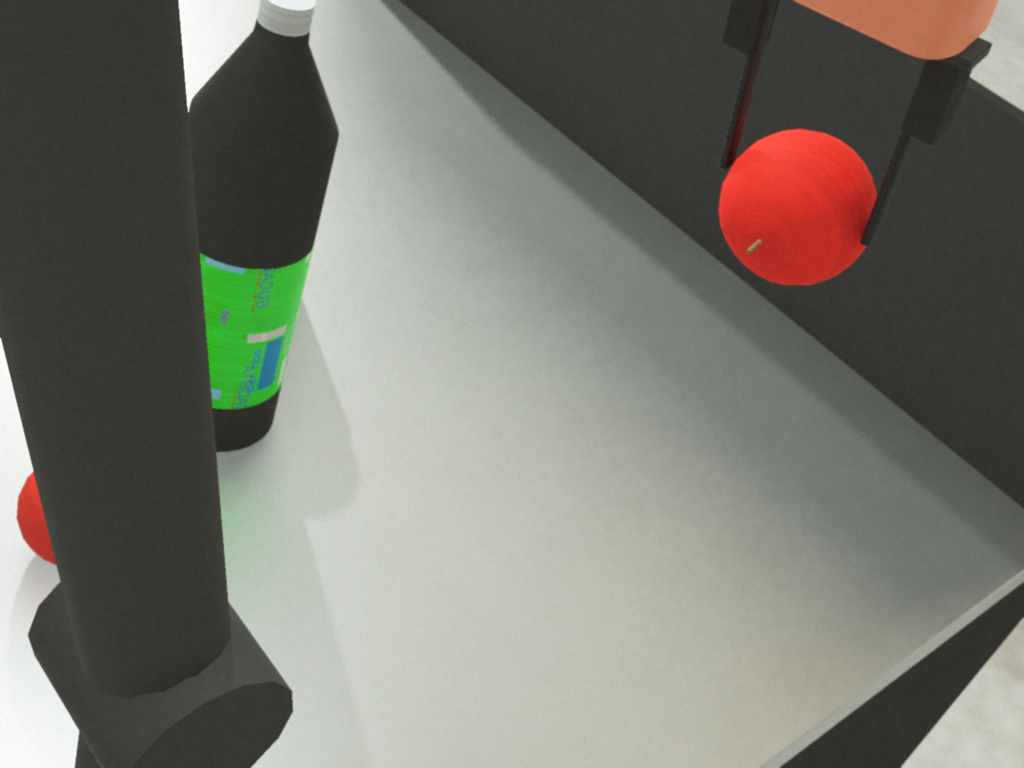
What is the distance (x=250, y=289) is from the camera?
0.798 meters

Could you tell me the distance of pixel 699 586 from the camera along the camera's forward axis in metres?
0.918

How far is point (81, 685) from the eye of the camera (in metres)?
0.509

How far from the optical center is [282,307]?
0.824m

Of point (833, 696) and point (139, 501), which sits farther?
point (833, 696)

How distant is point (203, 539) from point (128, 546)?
3.0 cm

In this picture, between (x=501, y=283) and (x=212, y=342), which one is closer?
(x=212, y=342)

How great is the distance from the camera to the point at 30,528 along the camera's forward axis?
29.29 inches

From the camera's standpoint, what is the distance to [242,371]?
0.842 meters

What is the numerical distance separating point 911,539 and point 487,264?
1.382 feet

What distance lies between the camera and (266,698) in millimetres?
520

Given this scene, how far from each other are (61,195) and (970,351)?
0.922 metres

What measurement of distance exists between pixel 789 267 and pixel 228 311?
36.1cm

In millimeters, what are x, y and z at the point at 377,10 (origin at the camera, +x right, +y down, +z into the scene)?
(-151, -419, 1469)

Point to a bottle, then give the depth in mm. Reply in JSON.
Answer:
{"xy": [258, 210], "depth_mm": 762}

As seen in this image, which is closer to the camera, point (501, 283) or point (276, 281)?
point (276, 281)

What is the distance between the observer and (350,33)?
140.8 cm

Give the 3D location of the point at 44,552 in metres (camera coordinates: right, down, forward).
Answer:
(-0.267, 0.096, 0.749)
